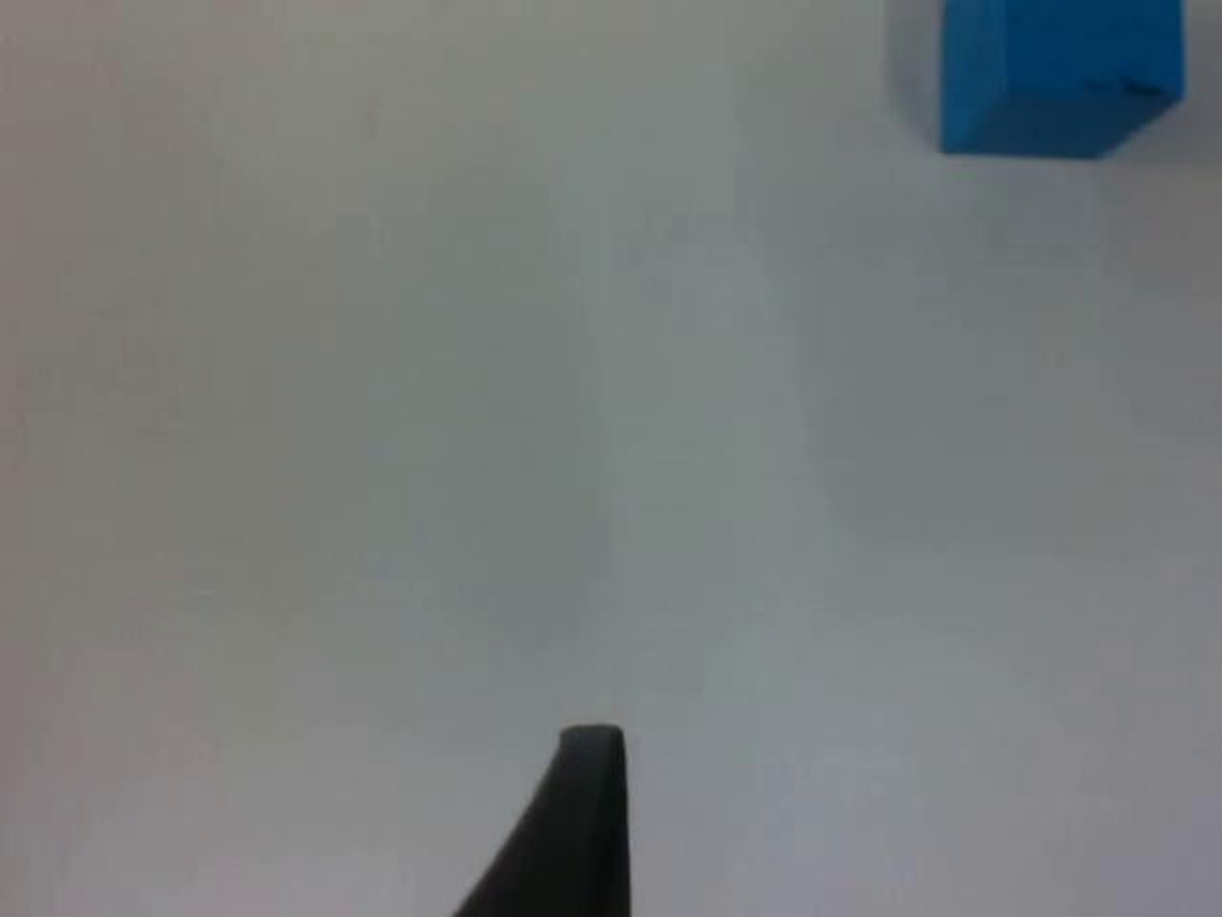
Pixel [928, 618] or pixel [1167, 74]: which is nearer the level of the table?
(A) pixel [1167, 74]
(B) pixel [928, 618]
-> (B) pixel [928, 618]
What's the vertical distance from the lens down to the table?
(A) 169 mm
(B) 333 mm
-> (B) 333 mm
